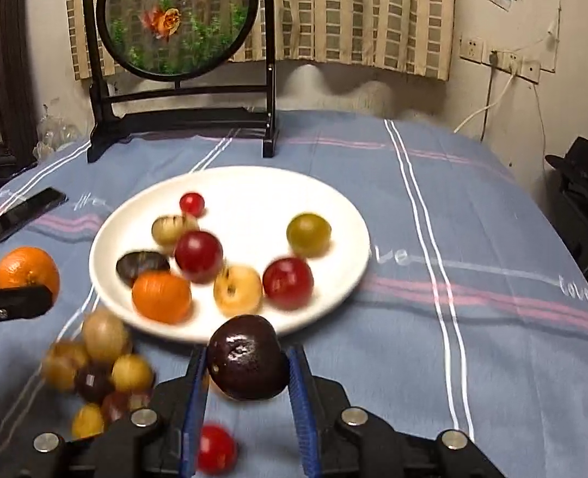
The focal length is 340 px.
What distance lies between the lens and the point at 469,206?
15.64 inches

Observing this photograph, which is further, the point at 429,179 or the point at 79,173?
the point at 79,173

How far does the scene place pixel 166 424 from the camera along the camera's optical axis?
2.61 inches

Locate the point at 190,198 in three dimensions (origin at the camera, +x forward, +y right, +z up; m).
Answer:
(0.349, -0.111, 0.045)

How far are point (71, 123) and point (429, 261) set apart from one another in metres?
1.676

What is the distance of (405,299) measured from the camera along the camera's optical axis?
0.889 feet

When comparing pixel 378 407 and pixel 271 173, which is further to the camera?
pixel 271 173

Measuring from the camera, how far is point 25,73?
1076mm

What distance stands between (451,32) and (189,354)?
108.8 cm

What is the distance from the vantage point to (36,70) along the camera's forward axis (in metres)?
1.142

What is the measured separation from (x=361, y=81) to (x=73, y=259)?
3.562 ft

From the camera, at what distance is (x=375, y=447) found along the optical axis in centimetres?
6.1

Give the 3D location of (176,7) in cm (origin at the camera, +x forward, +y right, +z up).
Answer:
(45.3, -18.5, 40.9)

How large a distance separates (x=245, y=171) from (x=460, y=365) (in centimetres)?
31.3

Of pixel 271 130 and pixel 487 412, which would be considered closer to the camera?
pixel 487 412

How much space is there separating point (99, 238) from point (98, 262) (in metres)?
0.035

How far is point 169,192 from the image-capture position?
1.216 ft

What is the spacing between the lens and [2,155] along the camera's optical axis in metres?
1.181

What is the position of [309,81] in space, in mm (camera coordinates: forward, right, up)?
(1113, 69, 564)

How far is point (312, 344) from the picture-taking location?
0.769ft

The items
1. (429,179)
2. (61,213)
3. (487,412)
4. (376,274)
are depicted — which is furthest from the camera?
(429,179)

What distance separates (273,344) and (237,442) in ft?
0.351

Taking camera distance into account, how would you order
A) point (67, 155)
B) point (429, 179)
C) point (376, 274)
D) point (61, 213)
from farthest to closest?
point (67, 155) → point (429, 179) → point (61, 213) → point (376, 274)
